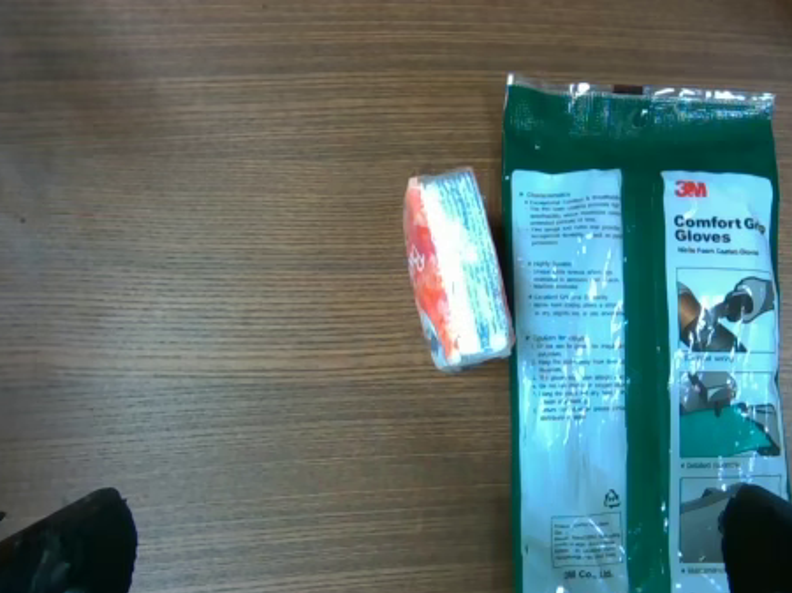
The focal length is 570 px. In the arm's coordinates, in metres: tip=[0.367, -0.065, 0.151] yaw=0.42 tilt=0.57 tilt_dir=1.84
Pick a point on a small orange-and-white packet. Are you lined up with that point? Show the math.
Small orange-and-white packet: at (454, 270)
Where the gripper would land: (395, 433)
Offset right in the picture ≈ 0.020 m
Offset up in the picture ≈ 0.064 m
Picture right, in the arm's axes = (cos(yaw), sin(yaw)) = (cos(0.42), sin(0.42)) = (0.913, 0.408)
Picture up, in the arm's axes = (-sin(yaw), cos(yaw)) = (-0.408, 0.913)
Move = offset right × picture right + offset up × picture up = 0.020 × (0.913, 0.408) + 0.064 × (-0.408, 0.913) = (-0.008, 0.067) m
Goal = tip + move = (0.367, -0.065) + (-0.008, 0.067) = (0.359, 0.002) m
Distance to move = √((-0.008)² + 0.067²) = 0.067 m
Lined up (within 0.02 m)? 0.067 ≥ 0.02, so no
